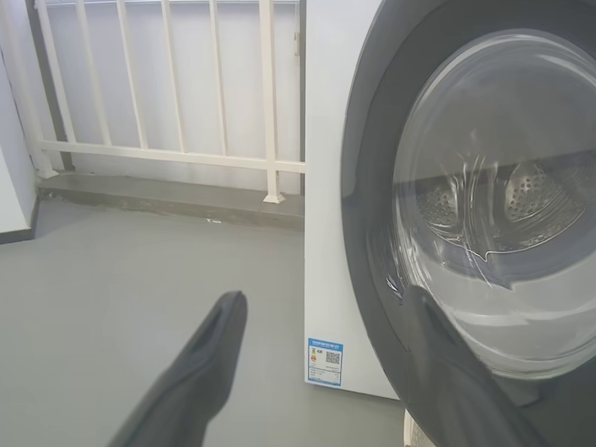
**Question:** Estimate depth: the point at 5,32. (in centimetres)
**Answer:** 130 centimetres

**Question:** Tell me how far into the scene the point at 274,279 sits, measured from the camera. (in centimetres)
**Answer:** 106 centimetres

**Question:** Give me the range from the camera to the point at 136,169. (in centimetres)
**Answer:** 160 centimetres

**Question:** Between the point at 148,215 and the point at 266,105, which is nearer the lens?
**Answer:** The point at 266,105

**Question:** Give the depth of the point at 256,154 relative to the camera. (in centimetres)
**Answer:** 136 centimetres

